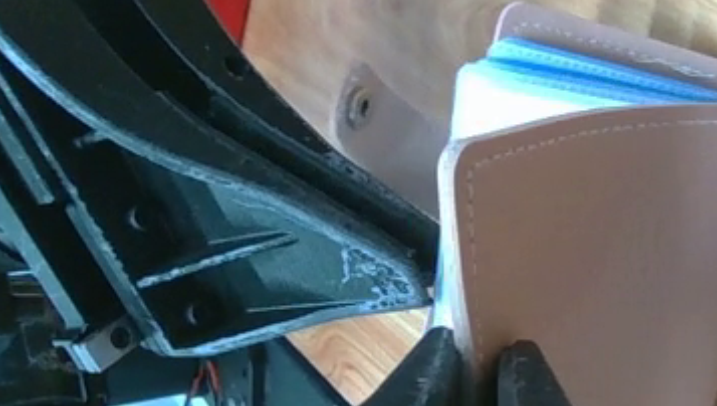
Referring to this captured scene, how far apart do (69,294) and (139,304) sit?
1.9cm

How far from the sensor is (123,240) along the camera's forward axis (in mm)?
226

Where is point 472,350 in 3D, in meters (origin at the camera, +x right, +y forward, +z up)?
(0.018, 0.129, -0.022)

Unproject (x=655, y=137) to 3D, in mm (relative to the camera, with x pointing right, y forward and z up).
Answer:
(50, 140, 11)

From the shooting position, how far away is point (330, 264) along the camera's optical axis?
0.703 ft

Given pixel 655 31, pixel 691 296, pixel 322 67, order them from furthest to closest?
pixel 322 67, pixel 655 31, pixel 691 296

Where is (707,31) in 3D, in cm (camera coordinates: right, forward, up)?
(7.7, 18.3, 3.8)

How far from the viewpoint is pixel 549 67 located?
0.173 m

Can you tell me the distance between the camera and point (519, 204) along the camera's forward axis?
0.129 m

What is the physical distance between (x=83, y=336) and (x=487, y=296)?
14.6 centimetres

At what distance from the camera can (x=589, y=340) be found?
0.148 metres

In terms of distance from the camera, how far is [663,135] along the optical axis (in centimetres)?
14.1

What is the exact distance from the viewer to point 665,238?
0.151 m

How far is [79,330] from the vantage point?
243mm

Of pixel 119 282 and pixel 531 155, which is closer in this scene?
pixel 531 155

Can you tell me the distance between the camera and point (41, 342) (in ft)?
1.580

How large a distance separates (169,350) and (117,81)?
7.2cm

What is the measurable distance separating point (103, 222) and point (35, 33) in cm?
4.6

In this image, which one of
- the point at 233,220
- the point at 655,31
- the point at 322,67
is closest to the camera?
the point at 655,31

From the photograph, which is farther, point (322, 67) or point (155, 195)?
point (322, 67)

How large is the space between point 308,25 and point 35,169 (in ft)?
0.606

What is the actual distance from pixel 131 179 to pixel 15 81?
0.034m

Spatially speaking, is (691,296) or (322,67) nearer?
(691,296)
